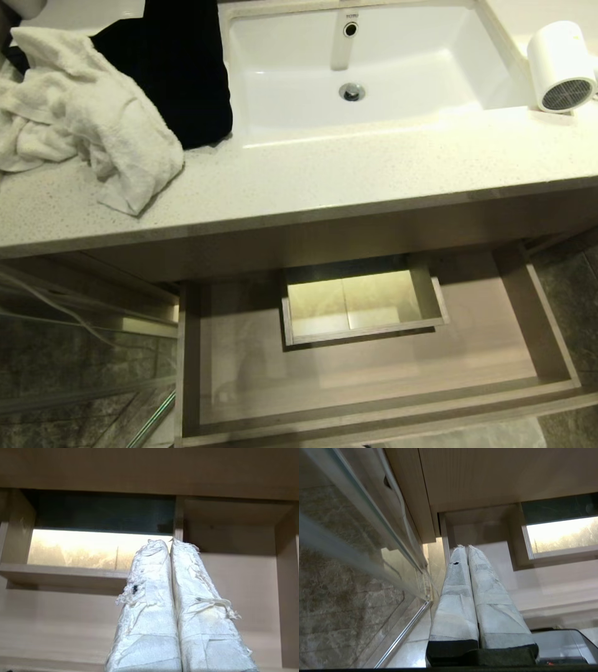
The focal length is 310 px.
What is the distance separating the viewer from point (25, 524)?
775 mm

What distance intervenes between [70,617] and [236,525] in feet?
1.55

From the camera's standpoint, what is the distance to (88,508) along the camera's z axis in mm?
861

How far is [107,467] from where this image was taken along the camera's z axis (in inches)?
22.34

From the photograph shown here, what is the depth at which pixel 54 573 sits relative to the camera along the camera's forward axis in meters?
0.65

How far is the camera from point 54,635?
71.5 cm

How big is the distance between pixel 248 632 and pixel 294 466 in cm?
37.6

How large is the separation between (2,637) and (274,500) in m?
0.69

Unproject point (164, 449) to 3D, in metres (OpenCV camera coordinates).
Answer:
(0.024, -0.180, 0.511)

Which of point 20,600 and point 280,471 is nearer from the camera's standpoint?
point 280,471

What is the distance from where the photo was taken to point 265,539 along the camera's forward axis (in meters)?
0.80

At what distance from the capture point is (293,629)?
658mm

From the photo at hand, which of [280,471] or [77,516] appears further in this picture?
[77,516]

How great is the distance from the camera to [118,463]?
0.55 meters

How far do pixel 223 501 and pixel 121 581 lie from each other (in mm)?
283

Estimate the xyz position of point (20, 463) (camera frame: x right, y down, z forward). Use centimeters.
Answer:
(-23.7, -17.6, 56.7)

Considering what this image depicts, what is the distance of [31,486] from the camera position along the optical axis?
64.4cm

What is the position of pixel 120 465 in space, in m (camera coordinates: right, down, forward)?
(-0.051, -0.168, 0.556)

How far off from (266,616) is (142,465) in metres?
0.45

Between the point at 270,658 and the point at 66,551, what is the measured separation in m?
0.56
